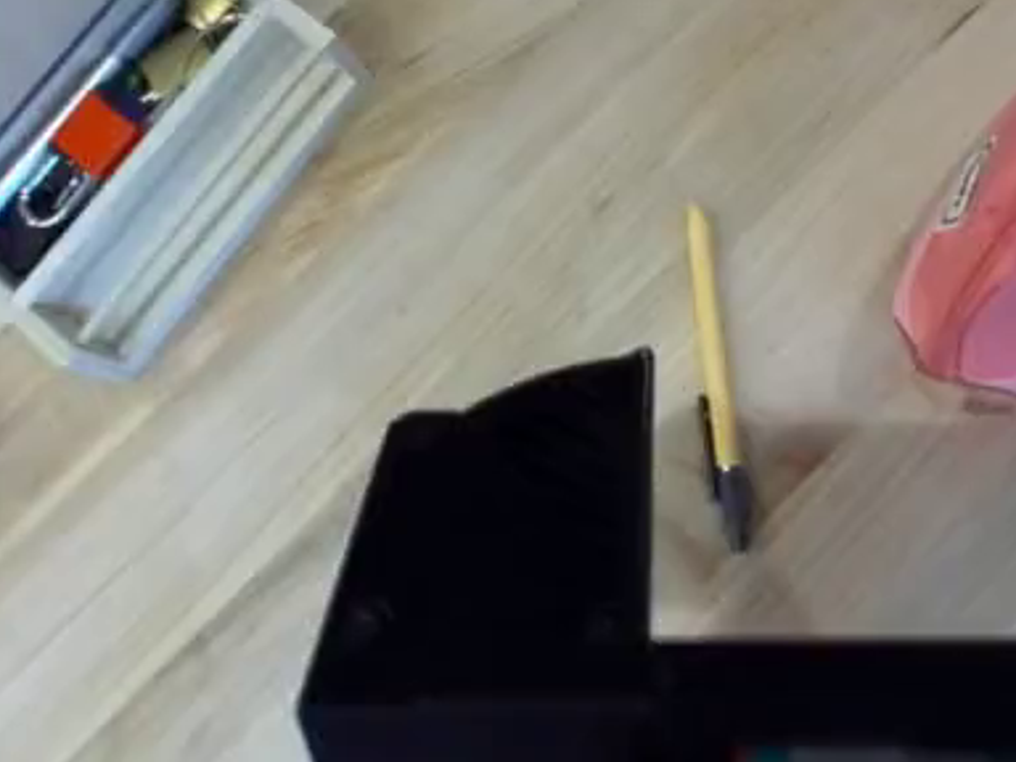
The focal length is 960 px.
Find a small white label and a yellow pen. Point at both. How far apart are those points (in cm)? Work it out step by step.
Small white label: at (969, 173), depth ≈ 35.3 cm
Yellow pen: at (728, 474), depth ≈ 38.5 cm
Offset in the image plane ≈ 14.4 cm
Depth offset = 38.5 - 35.3 = 3.2 cm
Total distance = √(offset in the image plane² + depth offset²) = √(14.4² + 3.2²) = 14.8 cm
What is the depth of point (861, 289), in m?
0.403
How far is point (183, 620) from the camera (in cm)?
41.7
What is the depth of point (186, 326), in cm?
45.0
